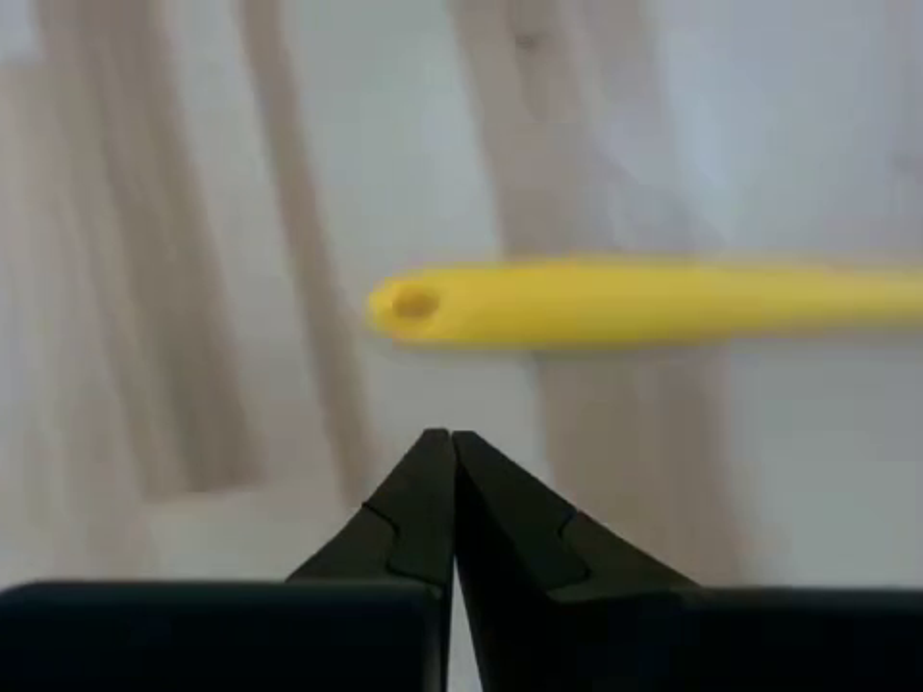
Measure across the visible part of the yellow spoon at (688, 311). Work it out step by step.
Physical span ≈ 1.7 cm
Opposite edges: (687, 261), (690, 341)
Span in the image = √((690 - 687)² + (341 - 261)²) = 80 px
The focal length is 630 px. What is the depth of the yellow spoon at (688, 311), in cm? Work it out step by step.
Depth = focal length · physical span / span in the image = 630 · 1.7 / 80 = 13.4 cm
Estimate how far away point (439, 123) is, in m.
0.13
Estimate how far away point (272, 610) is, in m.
0.04
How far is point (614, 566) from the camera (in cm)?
6.1
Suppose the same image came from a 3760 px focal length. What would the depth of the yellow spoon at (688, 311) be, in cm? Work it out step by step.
Depth = focal length · physical span / span in the image = 3760 · 1.7 / 80 = 79.9 cm
